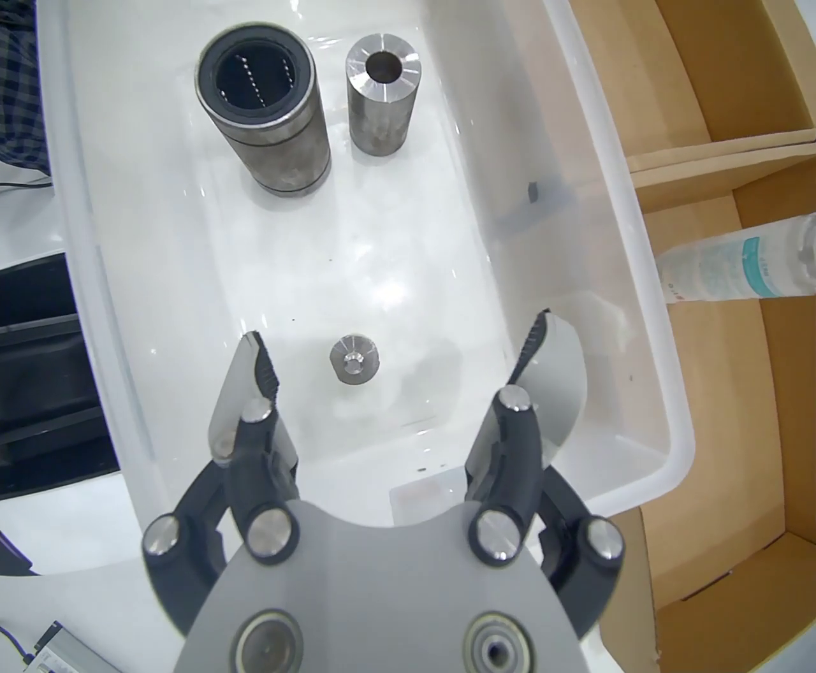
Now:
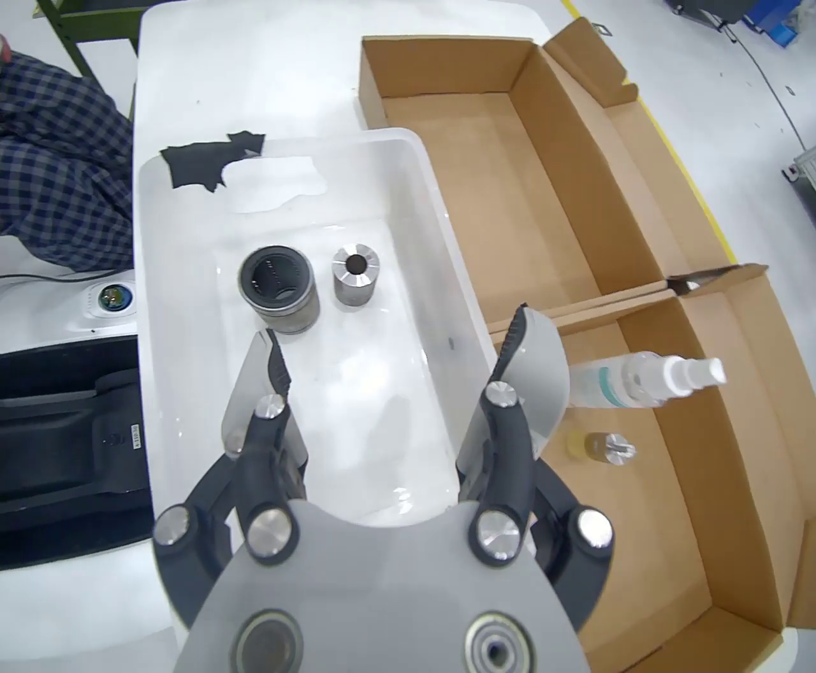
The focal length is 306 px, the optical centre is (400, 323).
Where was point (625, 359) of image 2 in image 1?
[789, 225]
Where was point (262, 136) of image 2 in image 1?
out of view
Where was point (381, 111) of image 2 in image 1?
out of view
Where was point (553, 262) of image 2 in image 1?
[655, 102]
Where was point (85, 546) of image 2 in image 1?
[113, 461]
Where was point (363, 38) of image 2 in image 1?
out of view
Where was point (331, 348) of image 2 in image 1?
[348, 220]
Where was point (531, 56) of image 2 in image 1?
out of view
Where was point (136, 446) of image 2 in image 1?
hidden
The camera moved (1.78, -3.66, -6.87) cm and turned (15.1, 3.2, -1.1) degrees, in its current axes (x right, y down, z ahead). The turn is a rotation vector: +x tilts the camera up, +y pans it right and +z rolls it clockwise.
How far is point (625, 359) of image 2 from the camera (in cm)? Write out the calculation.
Same point in image 1: (789, 225)
Lens distortion: too large to triangulate
Depth ≈ 21.3 cm
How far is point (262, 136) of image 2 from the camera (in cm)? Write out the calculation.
Same point in image 1: out of view, so can't triangulate
Depth ≈ 19.7 cm
